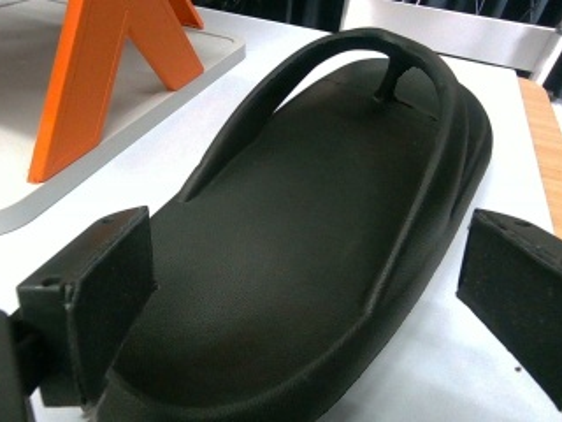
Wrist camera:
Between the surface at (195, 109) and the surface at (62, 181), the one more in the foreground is the surface at (62, 181).
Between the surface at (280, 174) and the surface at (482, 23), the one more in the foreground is the surface at (280, 174).
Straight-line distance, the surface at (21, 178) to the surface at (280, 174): 11.7 cm.
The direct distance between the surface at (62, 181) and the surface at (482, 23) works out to 162.1 cm.
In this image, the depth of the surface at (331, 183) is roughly 17.5 cm.
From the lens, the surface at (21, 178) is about 16.8 cm away.
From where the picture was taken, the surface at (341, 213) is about 16.1 cm away.
